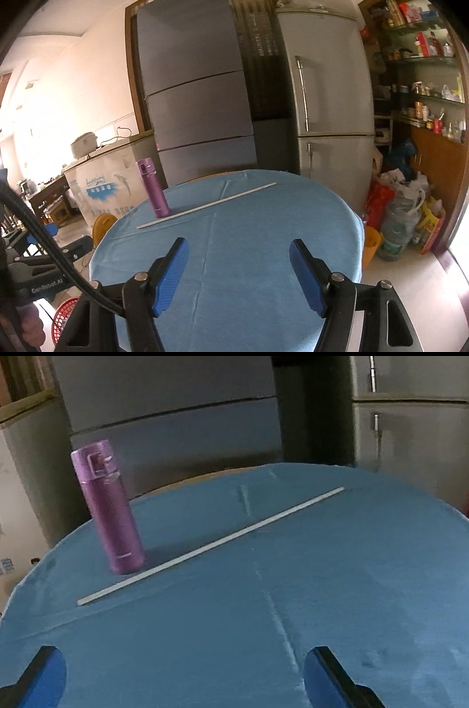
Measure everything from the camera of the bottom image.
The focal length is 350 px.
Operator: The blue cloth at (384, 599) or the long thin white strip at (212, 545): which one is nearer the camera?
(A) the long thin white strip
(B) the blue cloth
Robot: (B)
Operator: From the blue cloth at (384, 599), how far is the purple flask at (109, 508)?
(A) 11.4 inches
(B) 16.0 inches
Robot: (B)
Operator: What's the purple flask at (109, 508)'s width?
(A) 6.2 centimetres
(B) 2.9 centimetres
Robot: (A)
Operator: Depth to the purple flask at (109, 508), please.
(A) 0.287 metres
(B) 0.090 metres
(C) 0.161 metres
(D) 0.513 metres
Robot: (D)
